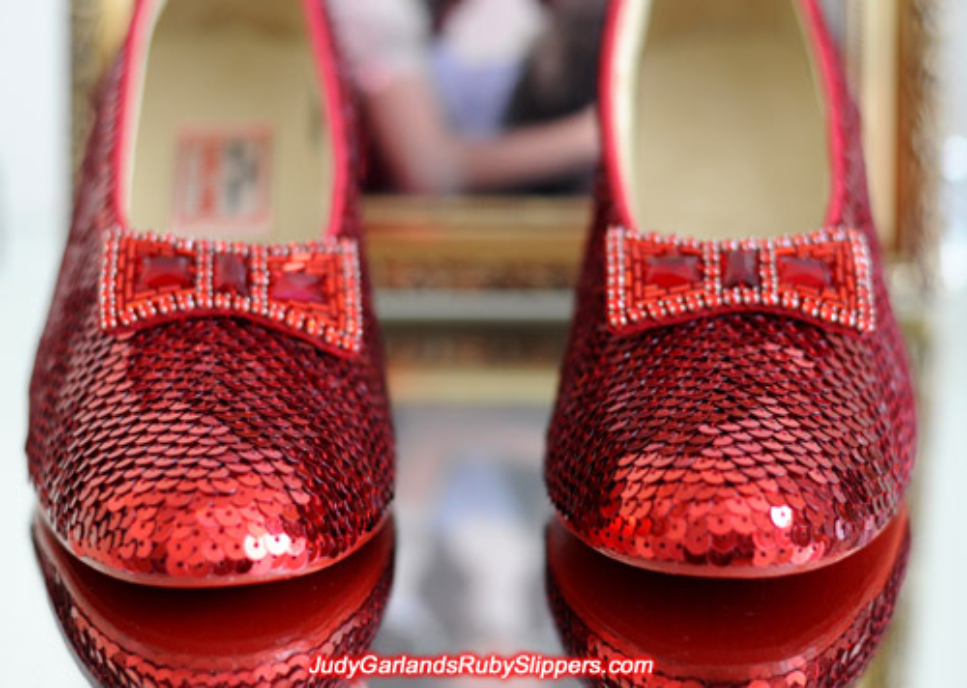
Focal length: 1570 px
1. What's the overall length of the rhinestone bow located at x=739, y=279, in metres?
~0.060 m
